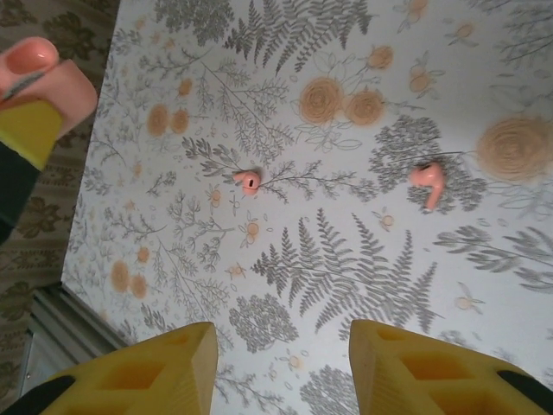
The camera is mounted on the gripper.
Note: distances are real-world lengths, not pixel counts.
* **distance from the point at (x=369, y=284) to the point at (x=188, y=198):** 8.4 inches
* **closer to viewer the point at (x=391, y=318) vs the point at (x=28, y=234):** The point at (x=391, y=318)
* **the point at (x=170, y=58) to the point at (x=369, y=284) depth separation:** 5.6 inches
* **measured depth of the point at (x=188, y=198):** 14.5 inches
